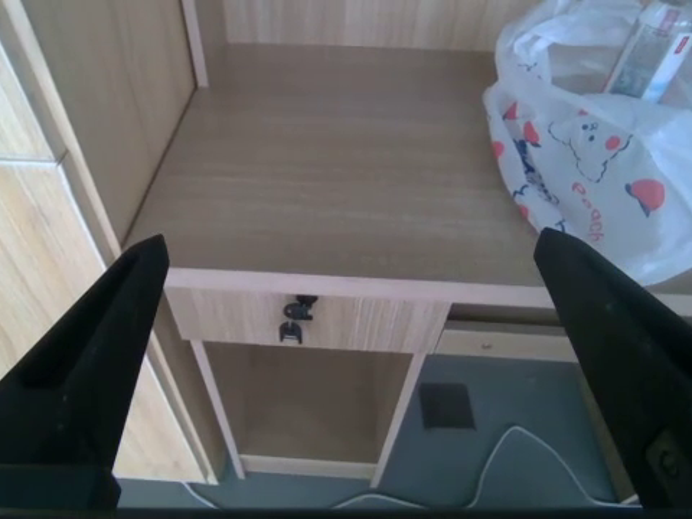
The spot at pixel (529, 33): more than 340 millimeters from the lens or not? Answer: yep
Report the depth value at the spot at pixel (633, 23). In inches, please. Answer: 21.1 inches
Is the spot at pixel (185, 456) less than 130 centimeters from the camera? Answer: yep
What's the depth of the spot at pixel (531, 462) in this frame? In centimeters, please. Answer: 100.4 centimeters
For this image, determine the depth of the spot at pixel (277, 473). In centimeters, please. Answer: 93.3 centimeters
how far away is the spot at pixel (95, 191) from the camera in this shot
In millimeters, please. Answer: 375 millimeters
